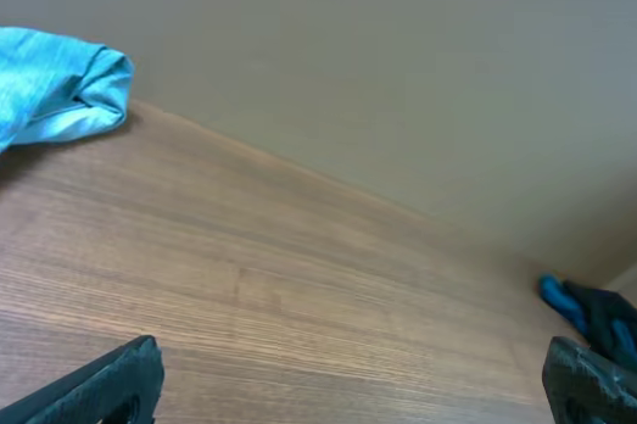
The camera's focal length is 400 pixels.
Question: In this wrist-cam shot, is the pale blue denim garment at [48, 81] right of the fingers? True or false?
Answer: False.

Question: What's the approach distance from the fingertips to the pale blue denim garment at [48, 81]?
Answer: 305 millimeters.

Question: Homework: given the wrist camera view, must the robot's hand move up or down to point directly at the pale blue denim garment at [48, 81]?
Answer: Up.

